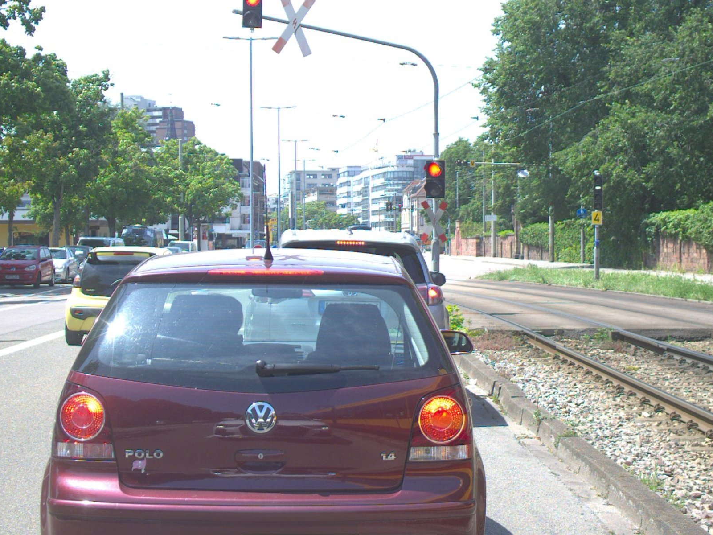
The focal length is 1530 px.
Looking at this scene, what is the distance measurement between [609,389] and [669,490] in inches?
273

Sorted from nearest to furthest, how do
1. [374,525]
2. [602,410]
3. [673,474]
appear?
[374,525] < [673,474] < [602,410]

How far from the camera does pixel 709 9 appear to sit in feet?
216

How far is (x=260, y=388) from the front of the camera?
5.13 metres

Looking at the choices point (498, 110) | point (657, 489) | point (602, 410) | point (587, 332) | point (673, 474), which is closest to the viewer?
point (657, 489)

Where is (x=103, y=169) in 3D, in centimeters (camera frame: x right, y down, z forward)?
(-1184, -457, 7119)

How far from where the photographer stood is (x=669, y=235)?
66982mm

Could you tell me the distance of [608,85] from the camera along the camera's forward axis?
71.4 m

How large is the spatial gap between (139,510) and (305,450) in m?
0.60

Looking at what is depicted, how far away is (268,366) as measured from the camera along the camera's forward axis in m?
5.38

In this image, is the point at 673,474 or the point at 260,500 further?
the point at 673,474

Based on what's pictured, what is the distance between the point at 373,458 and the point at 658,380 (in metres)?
12.6

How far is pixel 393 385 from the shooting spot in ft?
17.6

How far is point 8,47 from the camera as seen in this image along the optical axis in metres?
48.5

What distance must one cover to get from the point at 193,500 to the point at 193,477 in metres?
0.09

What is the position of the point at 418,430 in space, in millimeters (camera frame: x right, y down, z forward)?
(211, 552, 5232)

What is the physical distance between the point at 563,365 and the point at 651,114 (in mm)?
50290

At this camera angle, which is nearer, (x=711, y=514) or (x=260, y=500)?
(x=260, y=500)

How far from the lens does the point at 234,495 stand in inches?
199

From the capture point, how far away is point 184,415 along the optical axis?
5.18m

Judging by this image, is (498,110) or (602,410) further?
(498,110)

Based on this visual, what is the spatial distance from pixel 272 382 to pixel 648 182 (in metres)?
63.6

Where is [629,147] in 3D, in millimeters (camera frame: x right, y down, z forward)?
(12224, -5322, 68632)
